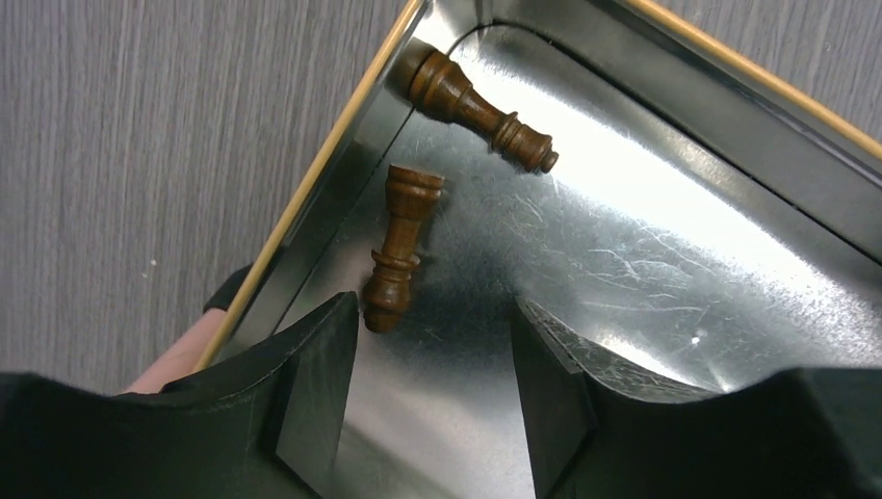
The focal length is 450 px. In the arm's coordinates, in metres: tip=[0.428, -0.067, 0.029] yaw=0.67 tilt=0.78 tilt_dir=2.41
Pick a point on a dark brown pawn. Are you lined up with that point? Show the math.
Dark brown pawn: pixel (412, 186)
Spot straight below the gripper: (436, 299)
Offset right in the image ≈ -0.004 m
Offset up in the image ≈ 0.039 m
Image right, in the arm's axes = (cos(yaw), sin(yaw)) = (cos(0.67), sin(0.67)) = (0.784, 0.621)
Image up, in the arm's axes = (-sin(yaw), cos(yaw)) = (-0.621, 0.784)
Move = offset right × image right + offset up × image up = -0.004 × (0.784, 0.621) + 0.039 × (-0.621, 0.784) = (-0.027, 0.028) m
Goal = tip + move = (0.428, -0.067) + (-0.027, 0.028) = (0.401, -0.039) m
Distance to move = √((-0.027)² + 0.028²) = 0.039 m
Lined up (within 0.02 m)? 0.039 ≥ 0.02, so no
